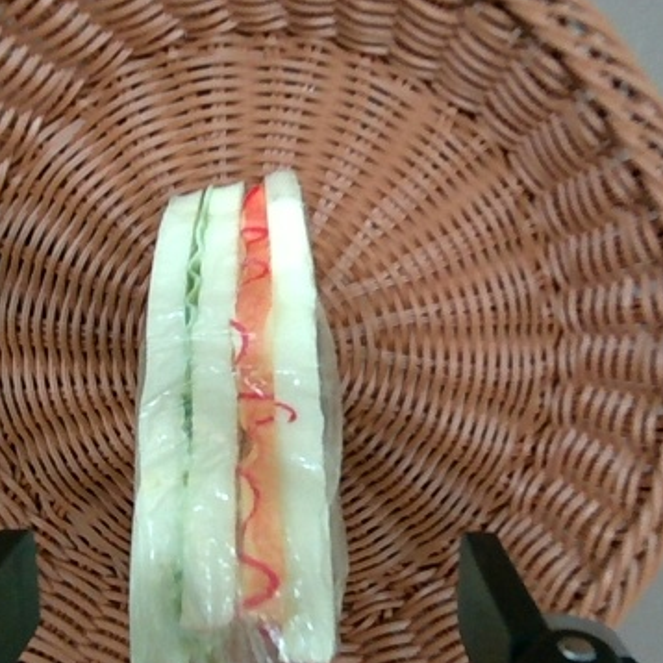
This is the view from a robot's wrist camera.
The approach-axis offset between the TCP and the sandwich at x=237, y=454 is 19 mm.
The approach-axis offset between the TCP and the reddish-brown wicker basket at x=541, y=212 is 105 mm.
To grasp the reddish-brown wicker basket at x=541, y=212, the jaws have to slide right.
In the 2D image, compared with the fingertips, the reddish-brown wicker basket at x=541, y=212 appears higher.
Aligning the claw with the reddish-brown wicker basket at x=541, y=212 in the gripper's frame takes 97 mm to the right and 72 mm up.
